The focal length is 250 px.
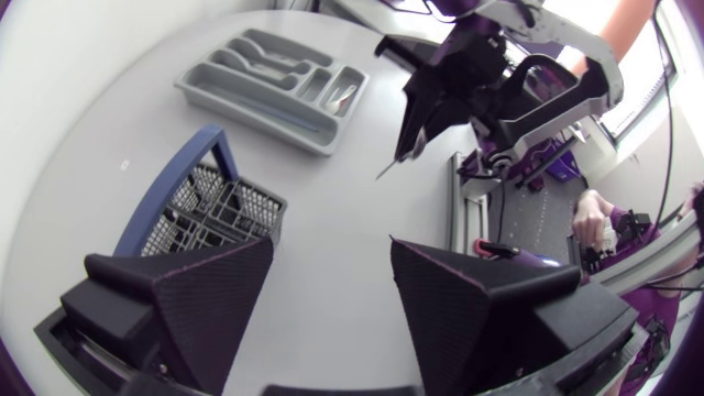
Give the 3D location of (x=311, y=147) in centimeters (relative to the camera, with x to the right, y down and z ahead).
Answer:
(-5.0, -5.3, 41.6)

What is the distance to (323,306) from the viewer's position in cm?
32.2

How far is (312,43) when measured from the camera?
2.171ft

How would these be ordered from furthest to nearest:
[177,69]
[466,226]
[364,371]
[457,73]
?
[177,69] > [466,226] > [364,371] > [457,73]

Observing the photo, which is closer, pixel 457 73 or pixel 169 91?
pixel 457 73

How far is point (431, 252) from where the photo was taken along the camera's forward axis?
76mm

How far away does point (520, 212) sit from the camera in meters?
1.54

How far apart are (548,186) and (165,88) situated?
9.371ft

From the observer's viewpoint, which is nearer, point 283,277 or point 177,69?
point 283,277

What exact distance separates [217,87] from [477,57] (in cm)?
50.3

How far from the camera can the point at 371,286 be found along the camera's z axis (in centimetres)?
35.4

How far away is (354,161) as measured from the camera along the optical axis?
46.9 cm

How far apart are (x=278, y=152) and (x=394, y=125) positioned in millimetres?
269

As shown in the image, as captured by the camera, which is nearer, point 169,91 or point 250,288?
point 250,288

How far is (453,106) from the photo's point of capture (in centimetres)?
22.0

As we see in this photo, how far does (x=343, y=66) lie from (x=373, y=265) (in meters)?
0.45

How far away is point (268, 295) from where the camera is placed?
31.0 cm

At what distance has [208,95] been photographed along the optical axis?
15.38 inches

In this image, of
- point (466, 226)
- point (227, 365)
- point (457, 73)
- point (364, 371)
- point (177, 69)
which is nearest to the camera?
point (227, 365)

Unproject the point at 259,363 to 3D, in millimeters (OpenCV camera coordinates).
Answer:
(-111, 247, 254)

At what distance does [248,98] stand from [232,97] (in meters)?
0.04

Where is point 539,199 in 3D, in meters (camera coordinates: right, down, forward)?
(1.756, 0.179, 1.699)

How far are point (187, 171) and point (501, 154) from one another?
47.2cm
